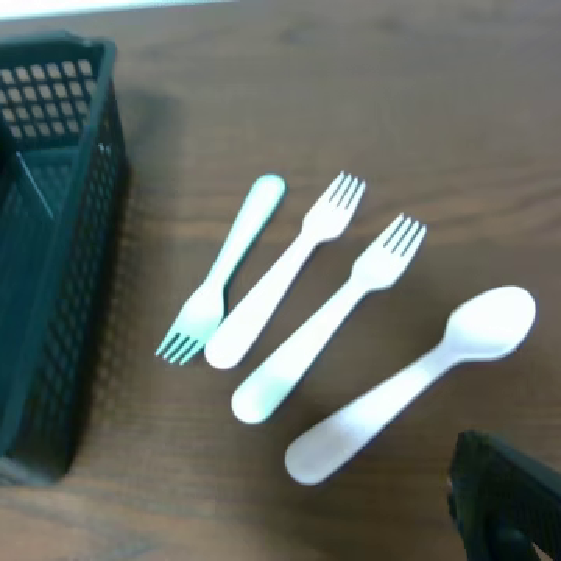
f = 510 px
* **the white spoon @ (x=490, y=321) lateral position vs fingertips:** Right 15.2 cm.
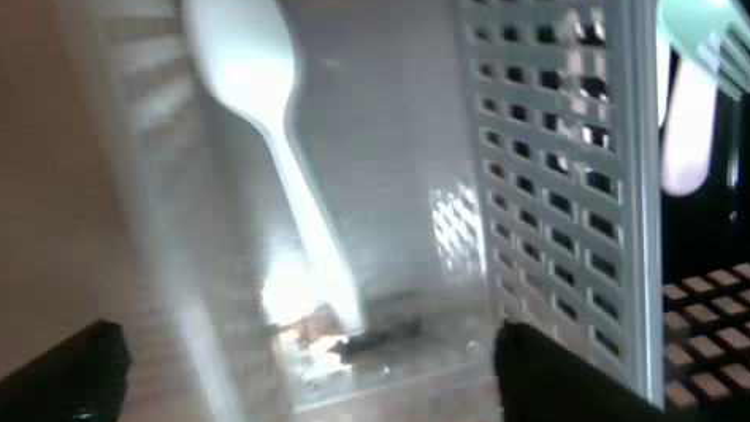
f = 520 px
* **the white spoon @ (x=235, y=24) lateral position vs fingertips:** Left 2.4 cm.
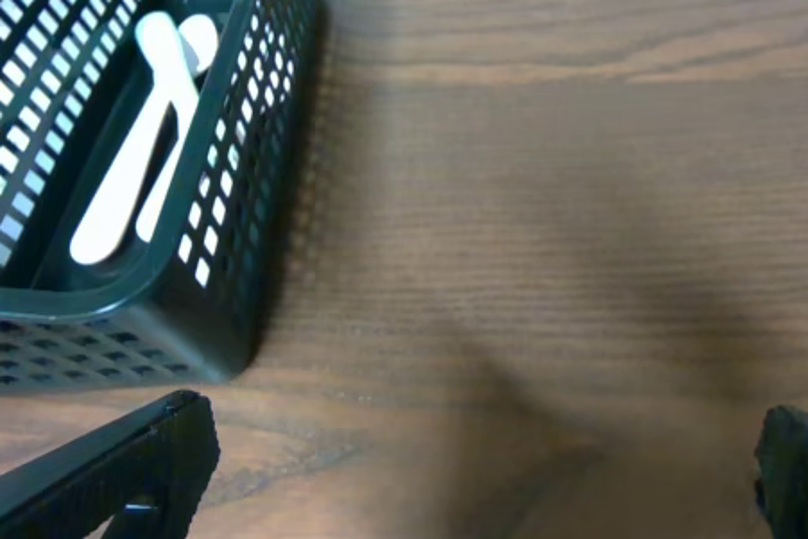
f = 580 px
* **the black basket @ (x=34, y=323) lateral position vs fingertips:** Left 11.6 cm.
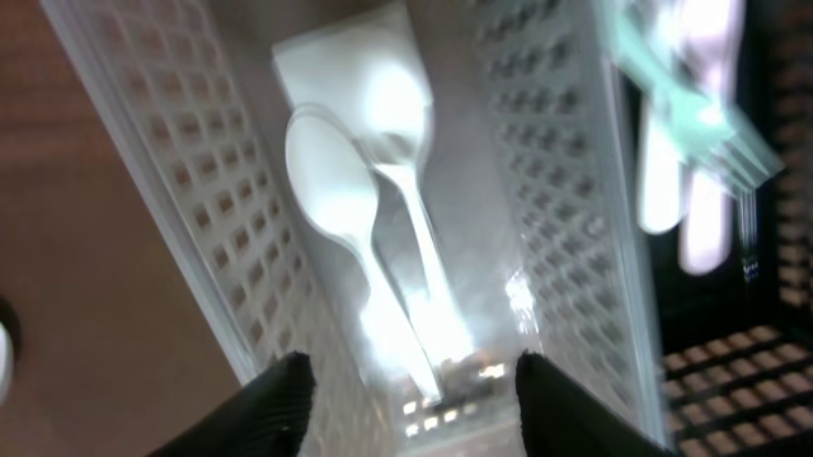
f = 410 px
* **the white utensil handle @ (x=385, y=315) lateral position vs fingertips:** Left 1.2 cm.
